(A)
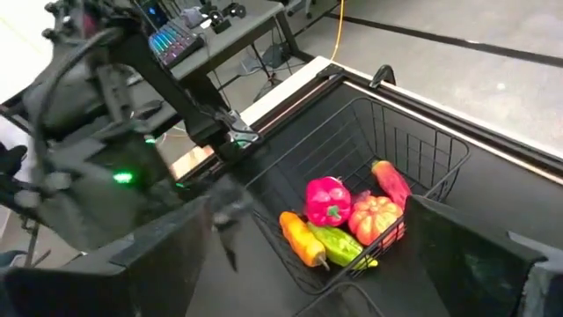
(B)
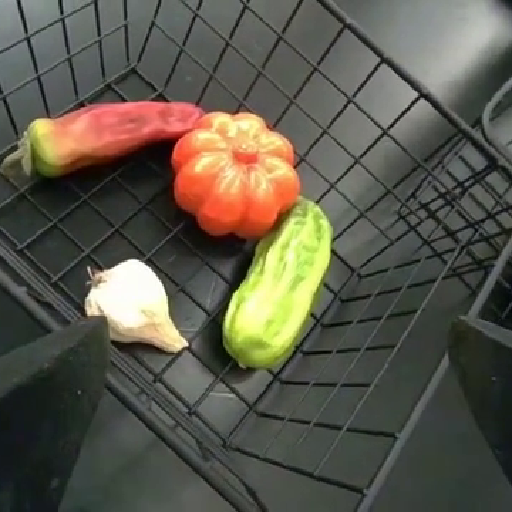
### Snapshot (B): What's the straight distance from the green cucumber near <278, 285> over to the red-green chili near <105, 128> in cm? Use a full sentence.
A string stretched from the green cucumber near <278, 285> to the red-green chili near <105, 128> would measure 14.0 cm.

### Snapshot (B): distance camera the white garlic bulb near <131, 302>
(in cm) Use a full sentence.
The camera sees the white garlic bulb near <131, 302> at a depth of 24.5 cm.

